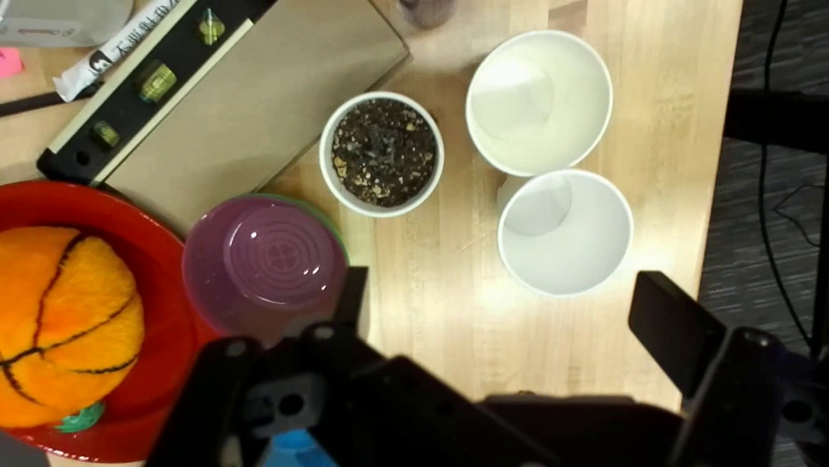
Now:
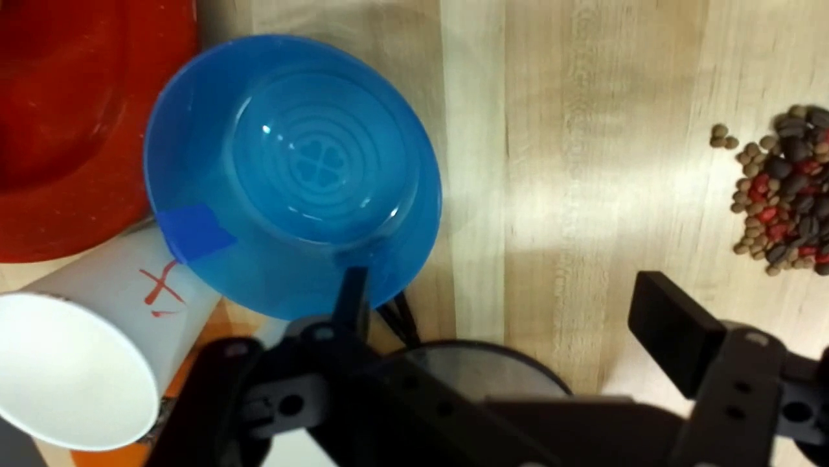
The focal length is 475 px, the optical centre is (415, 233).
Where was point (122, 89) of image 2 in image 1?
hidden
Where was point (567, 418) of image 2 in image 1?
on the gripper
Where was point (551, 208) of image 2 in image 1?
hidden
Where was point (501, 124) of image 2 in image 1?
hidden
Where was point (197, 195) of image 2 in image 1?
hidden
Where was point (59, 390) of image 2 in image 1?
out of view
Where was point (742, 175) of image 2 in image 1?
hidden
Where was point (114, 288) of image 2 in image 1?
out of view
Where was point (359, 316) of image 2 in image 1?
on the gripper
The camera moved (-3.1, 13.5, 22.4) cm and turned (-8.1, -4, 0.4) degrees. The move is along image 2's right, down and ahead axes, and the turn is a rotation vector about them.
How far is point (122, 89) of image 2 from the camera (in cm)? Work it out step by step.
Match in image 1: hidden, so can't triangulate
Depth by eye: about 21.6 cm
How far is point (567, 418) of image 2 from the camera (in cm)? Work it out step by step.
Match in image 1: it moves with the camera, so can't triangulate
Depth by eye: about 9.0 cm
